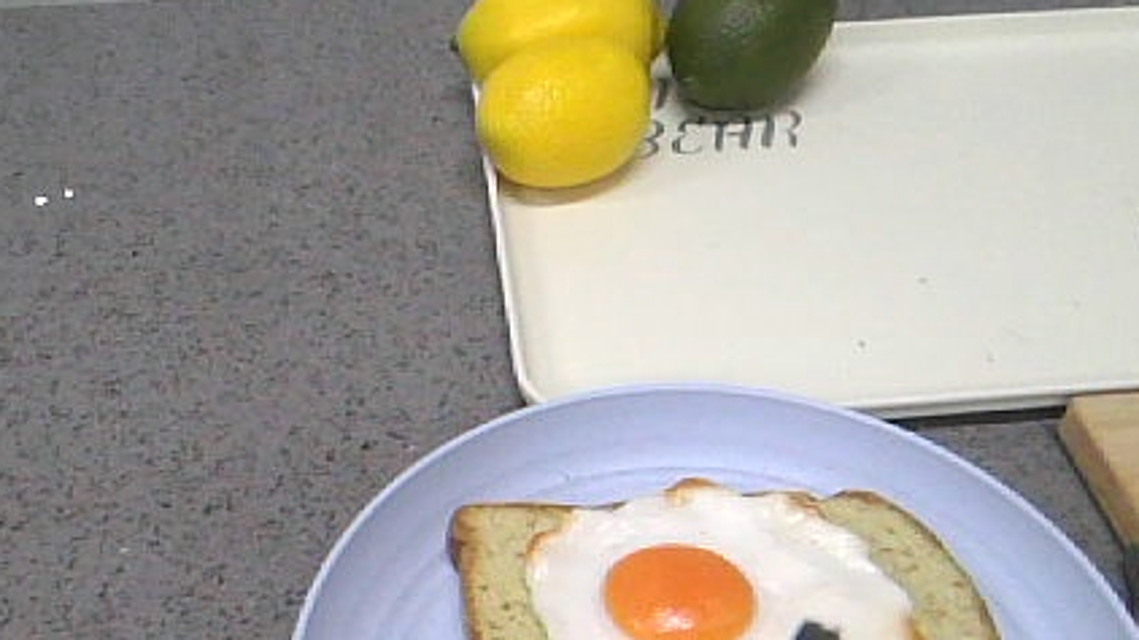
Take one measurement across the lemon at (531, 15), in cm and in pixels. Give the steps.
Real size ≈ 8.4 cm
Edge pixels: (460, 23), (656, 3)
Size in pixels = √((656 - 460)² + (23 - 3)²) = 197 px
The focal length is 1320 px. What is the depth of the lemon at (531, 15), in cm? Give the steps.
Depth = focal length × real size / size in pixels = 1320 × 8.4 / 197 = 56.3 cm
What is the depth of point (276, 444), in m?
0.451
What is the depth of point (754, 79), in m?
0.563
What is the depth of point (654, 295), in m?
0.499
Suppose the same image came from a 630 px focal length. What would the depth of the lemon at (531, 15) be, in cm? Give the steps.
Depth = focal length × real size / size in pixels = 630 × 8.4 / 197 = 26.9 cm
